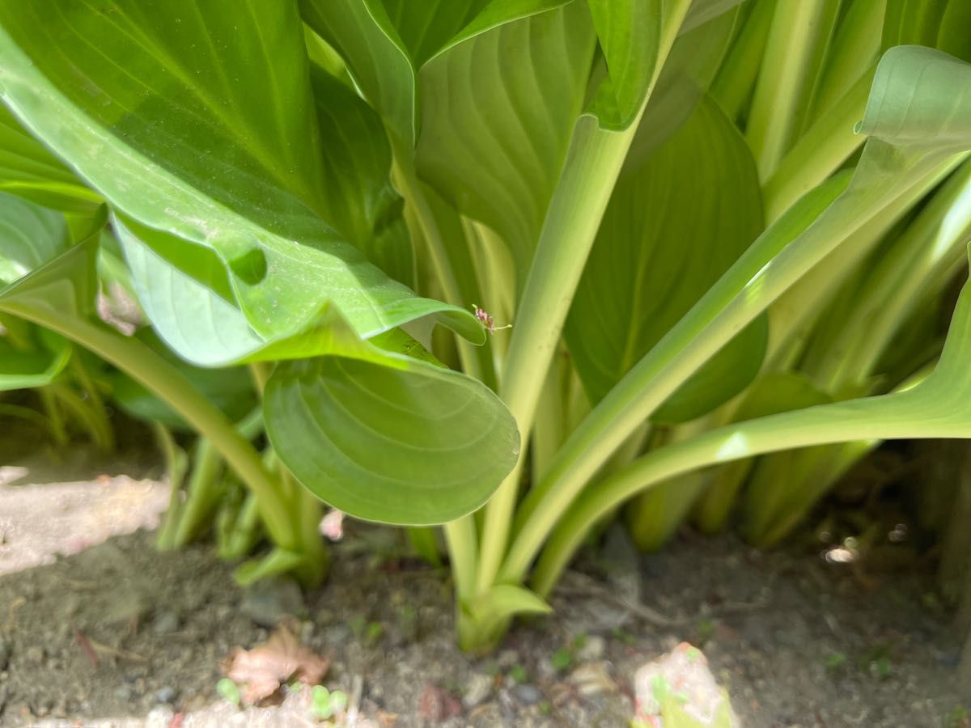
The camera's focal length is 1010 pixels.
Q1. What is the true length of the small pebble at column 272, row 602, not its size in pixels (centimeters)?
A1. The length of the small pebble at column 272, row 602 is about 3.1 centimeters.

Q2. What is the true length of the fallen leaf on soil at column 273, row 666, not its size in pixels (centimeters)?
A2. The length of the fallen leaf on soil at column 273, row 666 is about 4.6 centimeters.

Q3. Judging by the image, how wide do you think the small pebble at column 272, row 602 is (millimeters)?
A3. To grasp the small pebble at column 272, row 602, the gripper must open about 22 millimeters.

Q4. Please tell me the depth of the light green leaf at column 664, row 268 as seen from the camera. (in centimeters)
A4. The light green leaf at column 664, row 268 is at a depth of 45.0 centimeters.

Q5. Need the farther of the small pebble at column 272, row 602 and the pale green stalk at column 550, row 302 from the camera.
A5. Ranking the small pebble at column 272, row 602 and the pale green stalk at column 550, row 302 by depth, the farther comes out as the small pebble.

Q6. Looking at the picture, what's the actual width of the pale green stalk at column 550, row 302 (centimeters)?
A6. To grasp the pale green stalk at column 550, row 302, the gripper must open about 1.6 centimeters.

